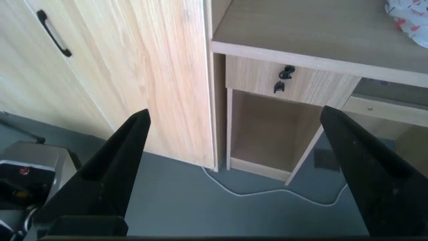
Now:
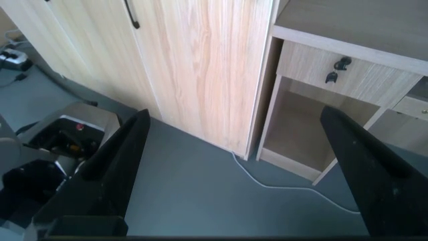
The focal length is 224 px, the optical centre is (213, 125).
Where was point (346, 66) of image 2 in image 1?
[290, 74]
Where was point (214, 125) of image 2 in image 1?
[176, 144]
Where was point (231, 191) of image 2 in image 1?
[205, 207]
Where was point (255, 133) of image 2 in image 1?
[219, 145]
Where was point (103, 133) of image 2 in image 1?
[53, 173]
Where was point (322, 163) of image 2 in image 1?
[290, 164]
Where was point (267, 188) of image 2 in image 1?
[242, 197]
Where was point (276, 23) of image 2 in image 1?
[214, 39]
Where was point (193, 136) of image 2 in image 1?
[160, 155]
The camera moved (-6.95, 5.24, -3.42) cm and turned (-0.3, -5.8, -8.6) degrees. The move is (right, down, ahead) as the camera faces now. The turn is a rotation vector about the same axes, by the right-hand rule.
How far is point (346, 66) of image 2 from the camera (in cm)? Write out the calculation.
Same point in image 1: (290, 74)
Lens distortion: small
Without the rotation = (290, 74) rotated by (0.3, 5.8, 8.6) degrees = (324, 85)
Disparity in x = 324 - 346 = -22 px
Pixels from centre = 324 - 213 = 111 px
Depth = (focal length * move right - pixels from centre * move ahead) / disparity = (224 * (-6.95) - 111 * (-3.42)) / (-22) = (-1556.8 - (-379.62)) / (-22) = -1177.18 / (-22) = 53.5 cm
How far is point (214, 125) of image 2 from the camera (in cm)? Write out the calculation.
Same point in image 1: (176, 144)
Lens distortion: small
Without the rotation = (176, 144) rotated by (0.3, 5.8, 8.6) degrees = (197, 139)
Disparity in x = 197 - 214 = -17 px
Pixels from centre = 197 - 213 = -16 px
Depth = (focal length * move right - pixels from centre * move ahead) / disparity = (224 * (-6.95) - (-16) * (-3.42)) / (-17) = (-1556.8 - 54.72) / (-17) = -1611.52 / (-17) = 94.8 cm
